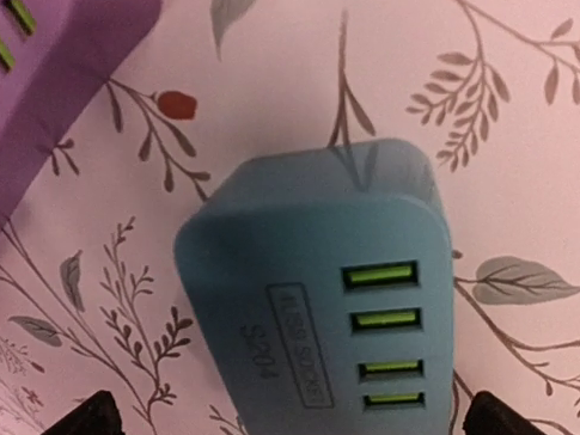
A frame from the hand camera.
(1) Compared with pixel (x=519, y=362), is the teal power strip at (x=307, y=255) closer to the camera?
1: No 2: Yes
Solution: 2
(2) Who's farther from the camera here, pixel (x=272, y=46) or pixel (x=12, y=399)?
1: pixel (x=12, y=399) 2: pixel (x=272, y=46)
Solution: 1
(3) Find the distance between pixel (x=522, y=361) and the camera.
1: 1.8 inches 2: 2.7 inches 3: 4.0 inches
Solution: 3
(4) How far does pixel (x=172, y=24) lie from the point of view of this shot?
1: 3.3 inches 2: 2.0 inches
Solution: 1
(5) Given 1 inch, is pixel (x=555, y=65) nearer the camera than that?
1: Yes 2: No
Solution: 2
(6) How far does pixel (x=205, y=252) lie from the point of view of this shot?
1: 1.4 inches 2: 0.4 inches 3: 2.8 inches 4: 0.7 inches
Solution: 3
